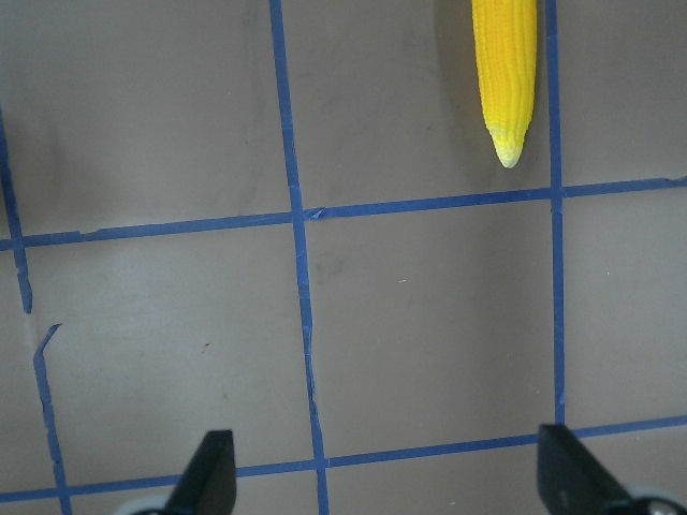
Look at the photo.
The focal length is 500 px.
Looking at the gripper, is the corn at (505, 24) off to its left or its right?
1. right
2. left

1.

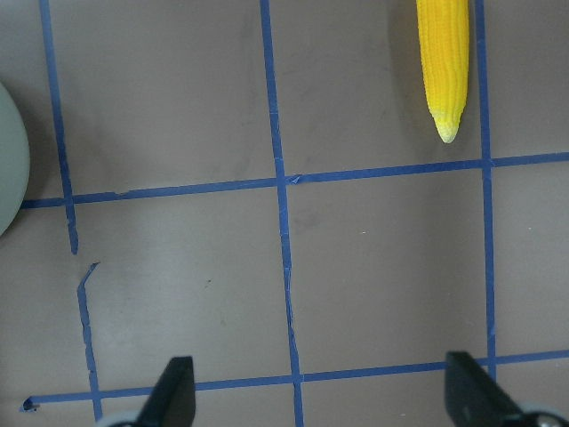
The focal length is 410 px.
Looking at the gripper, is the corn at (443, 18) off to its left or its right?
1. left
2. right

2.

